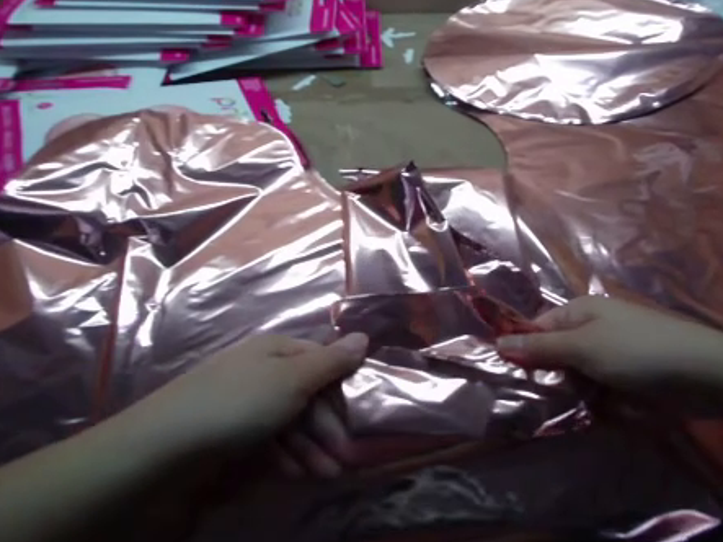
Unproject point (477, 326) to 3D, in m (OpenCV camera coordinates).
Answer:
(0.068, 0.041, 0.314)

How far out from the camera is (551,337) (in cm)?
27.7

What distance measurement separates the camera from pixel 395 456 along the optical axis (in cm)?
27.8

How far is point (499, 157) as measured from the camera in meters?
0.398

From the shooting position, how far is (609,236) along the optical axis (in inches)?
13.96

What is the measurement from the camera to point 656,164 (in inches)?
15.28

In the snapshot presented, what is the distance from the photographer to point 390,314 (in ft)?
1.027

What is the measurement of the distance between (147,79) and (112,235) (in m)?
0.204

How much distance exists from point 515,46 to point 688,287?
339 mm

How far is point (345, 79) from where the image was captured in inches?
18.33

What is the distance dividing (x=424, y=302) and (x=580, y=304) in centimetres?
8.9

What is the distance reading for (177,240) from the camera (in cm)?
36.4

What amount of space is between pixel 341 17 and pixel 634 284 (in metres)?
0.393

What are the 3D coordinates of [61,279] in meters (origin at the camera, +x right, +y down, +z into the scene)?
(-0.176, 0.003, 0.347)

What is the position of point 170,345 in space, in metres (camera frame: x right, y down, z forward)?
(-0.104, 0.052, 0.330)

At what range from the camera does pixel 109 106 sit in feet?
1.326

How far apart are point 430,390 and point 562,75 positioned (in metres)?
0.366
